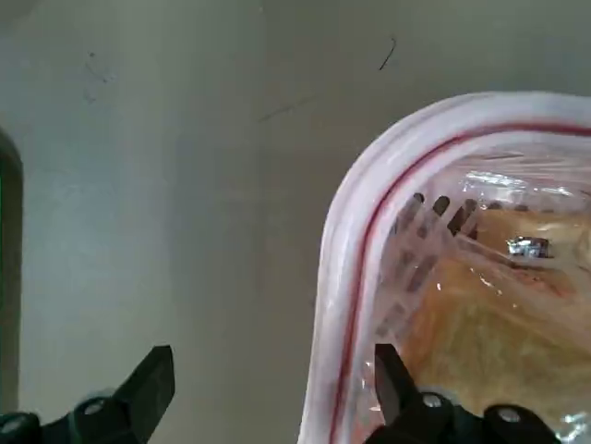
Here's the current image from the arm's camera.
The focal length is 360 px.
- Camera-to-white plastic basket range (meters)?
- 0.147 m
